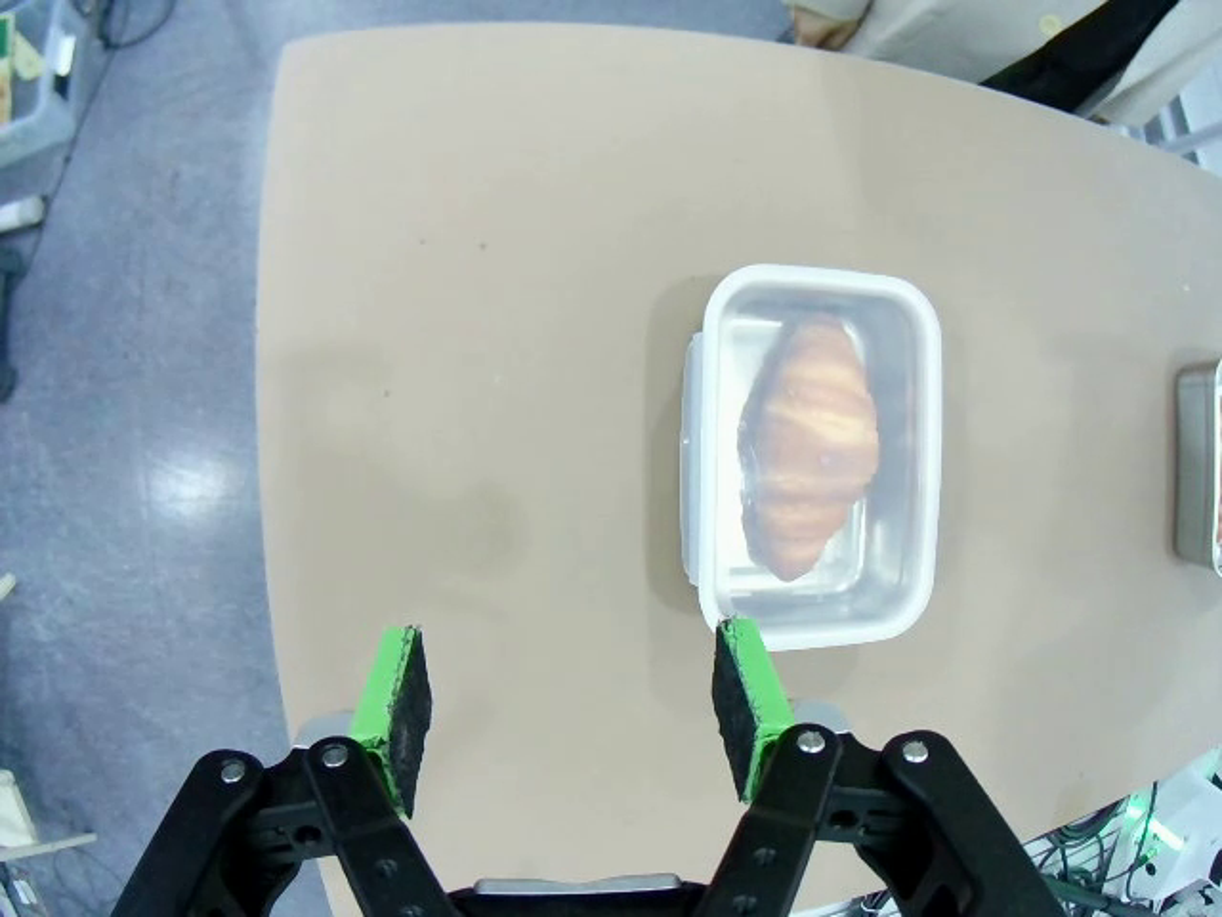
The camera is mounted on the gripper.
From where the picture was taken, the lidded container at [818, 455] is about 38 cm away.
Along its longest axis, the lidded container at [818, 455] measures 21 cm.
